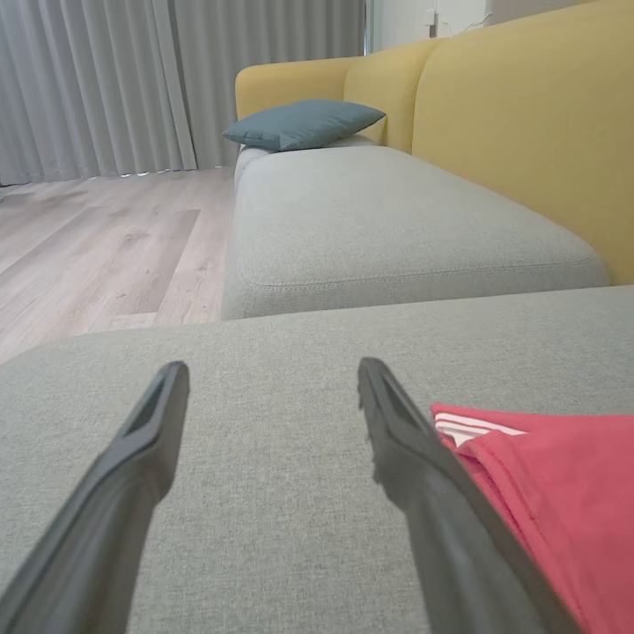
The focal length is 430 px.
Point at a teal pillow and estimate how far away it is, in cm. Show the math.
Location: (308, 124)
Edge pixels: (223, 133), (384, 115)
Apparent size = sqrt((384 - 223)^2 + (133 - 115)^2) = 162 px
Real size ≈ 64.8 cm
Depth = focal length * real size / apparent size = 430 * 64.8 / 162 = 172.0 cm
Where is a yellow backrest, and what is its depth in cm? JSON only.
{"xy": [633, 113], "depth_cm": 58.9}
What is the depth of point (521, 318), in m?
0.380
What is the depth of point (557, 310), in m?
0.391
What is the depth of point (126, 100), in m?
3.294
